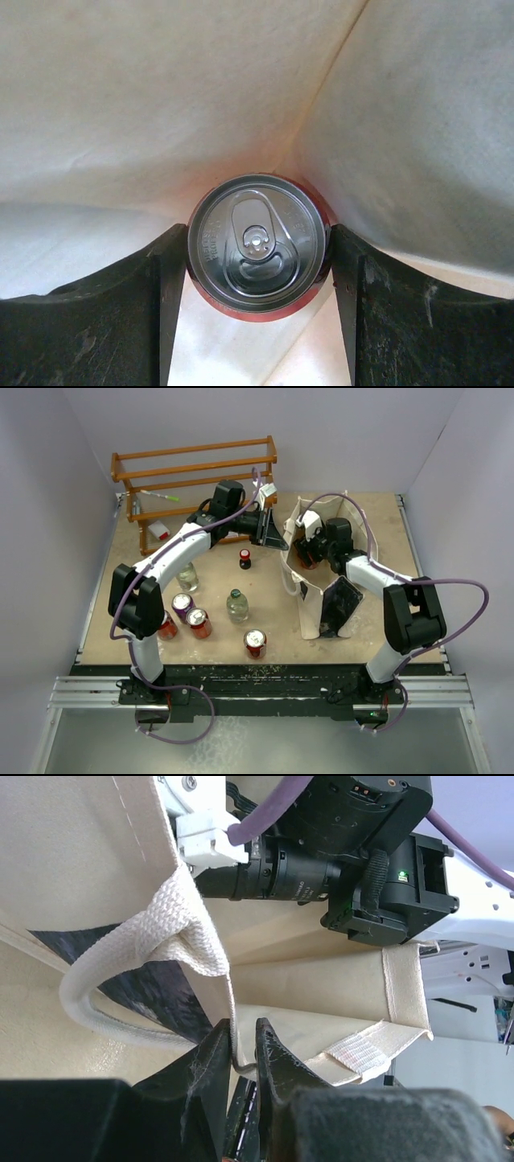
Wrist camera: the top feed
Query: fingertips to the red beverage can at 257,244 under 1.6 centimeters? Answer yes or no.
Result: no
